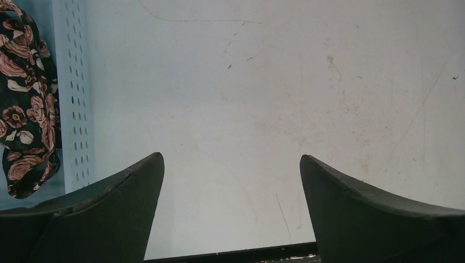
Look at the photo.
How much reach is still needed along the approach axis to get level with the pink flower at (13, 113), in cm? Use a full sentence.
Ignoring sideways offset, the pink flower at (13, 113) is ahead of the fingertips along the gripper's axis by 7.7 centimetres.
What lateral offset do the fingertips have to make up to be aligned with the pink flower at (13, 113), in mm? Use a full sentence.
The lateral offset of the pink flower at (13, 113) from the gripper fingertips is 210 millimetres to the left.
